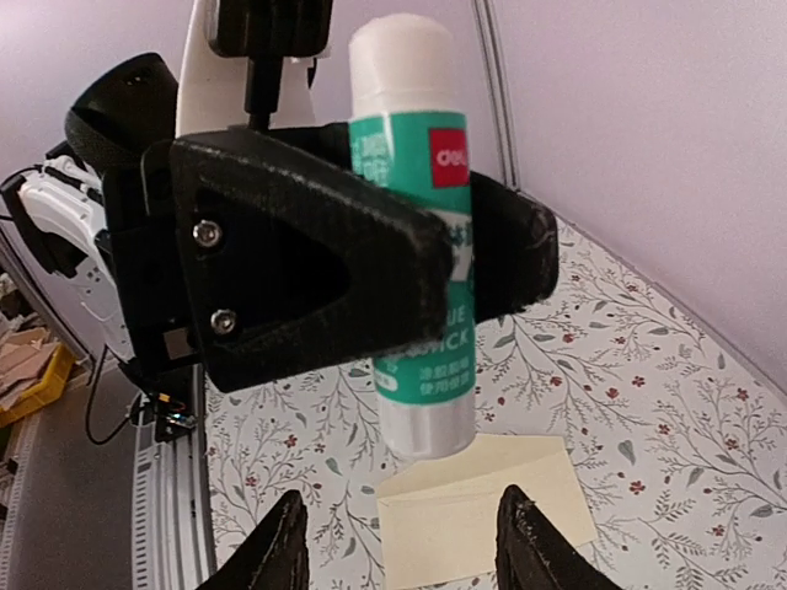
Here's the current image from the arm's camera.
Relative to the cap at x=400, y=52, does the envelope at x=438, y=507 belong to the background or the foreground of the shot?
The background.
Treated as a south-up map, would the envelope lie to the south of the cap at x=400, y=52?
No.
